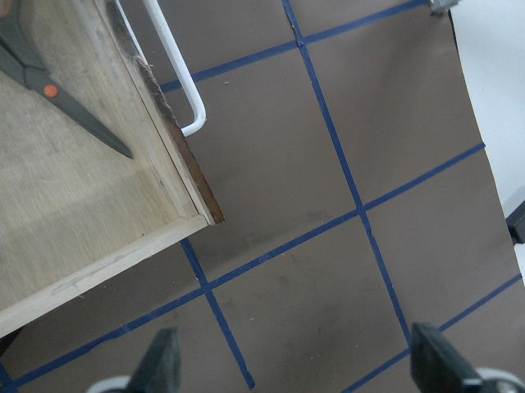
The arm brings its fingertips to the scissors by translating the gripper 8 inches to the left, 6 inches up and 6 inches forward.
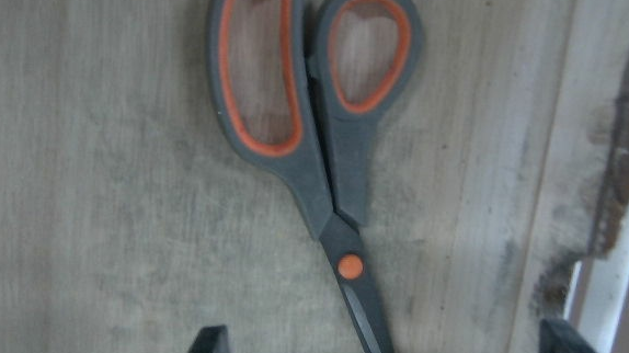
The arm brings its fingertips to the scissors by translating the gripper 1 inch to the left, 2 inches up and 1 inch forward.
